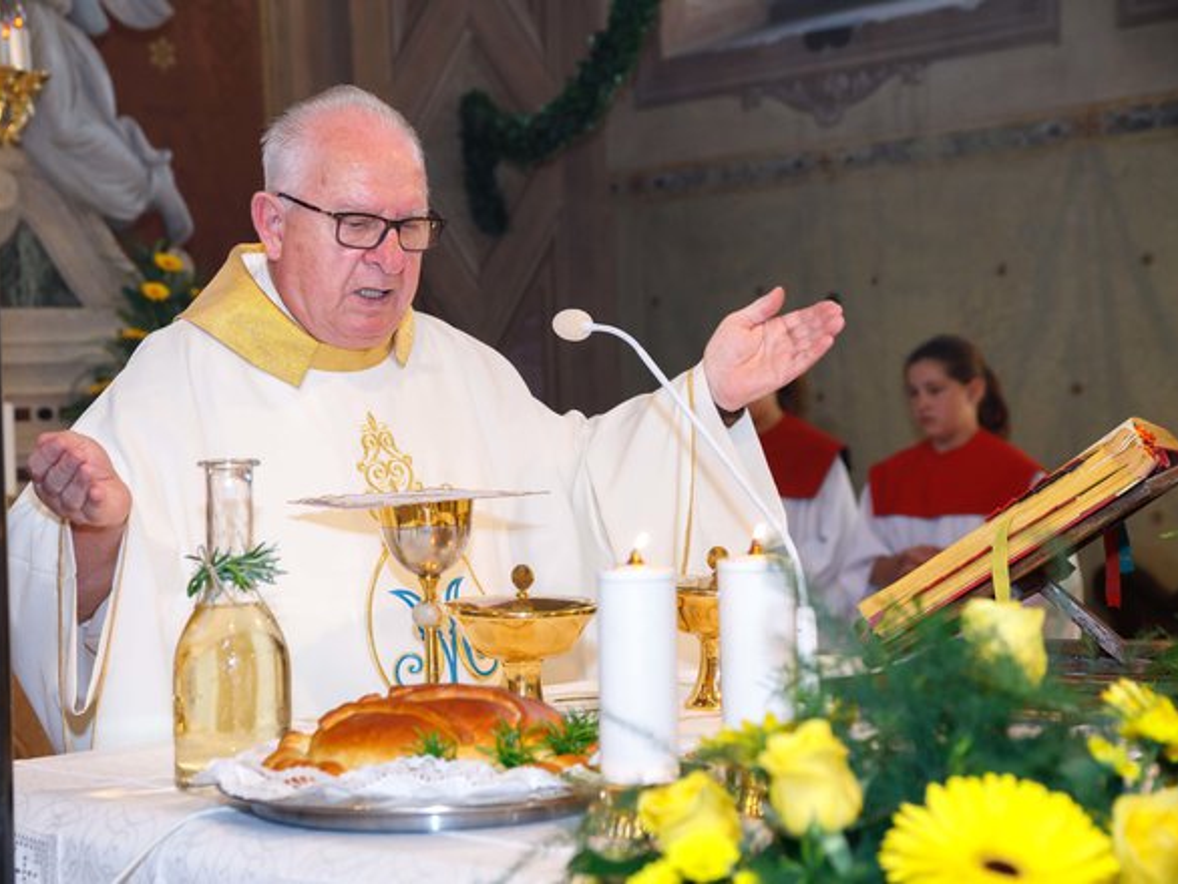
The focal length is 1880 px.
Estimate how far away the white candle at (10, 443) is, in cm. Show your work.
Edges: (8, 401), (11, 497)
Physical size ≈ 36.6 cm
Size in the image = √((11 - 8)² + (497 - 401)²) = 96 px
Distance = focal length · physical size / size in the image = 1880 · 36.6 / 96 = 716.8 cm
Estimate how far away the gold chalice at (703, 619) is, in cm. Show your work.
Edges: (713, 547), (704, 711)
Physical size ≈ 21.3 cm
Size in the image = √((713 - 704)² + (711 - 547)²) = 164 px
Distance = focal length · physical size / size in the image = 1880 · 21.3 / 164 = 244.2 cm
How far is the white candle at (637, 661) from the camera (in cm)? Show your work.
Edges: (635, 562), (639, 786)
Physical size ≈ 20.2 cm
Size in the image = √((639 - 635)² + (786 - 562)²) = 224 px
Distance = focal length · physical size / size in the image = 1880 · 20.2 / 224 = 169.5 cm
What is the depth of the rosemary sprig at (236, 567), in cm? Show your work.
Edges: (187, 583), (285, 571)
Physical size ≈ 10.6 cm
Size in the image = √((285 - 187)² + (583 - 571)²) = 99 px
Distance = focal length · physical size / size in the image = 1880 · 10.6 / 99 = 201.3 cm
